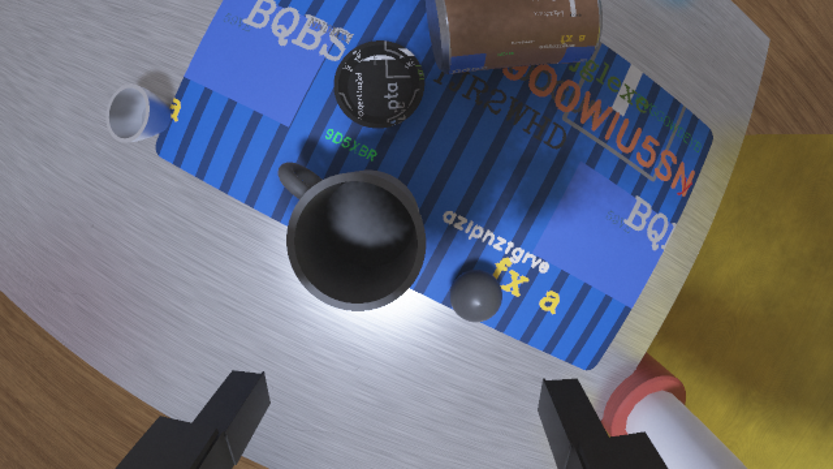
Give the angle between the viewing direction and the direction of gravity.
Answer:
approximately 10 degrees
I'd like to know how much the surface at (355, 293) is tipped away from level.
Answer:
approximately 90 degrees
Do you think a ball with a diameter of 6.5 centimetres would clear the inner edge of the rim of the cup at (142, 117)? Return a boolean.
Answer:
false
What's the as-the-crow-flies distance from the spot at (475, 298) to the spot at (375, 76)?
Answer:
approximately 17.9 centimetres
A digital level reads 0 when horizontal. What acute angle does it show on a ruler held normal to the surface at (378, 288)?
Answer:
approximately 0 degrees
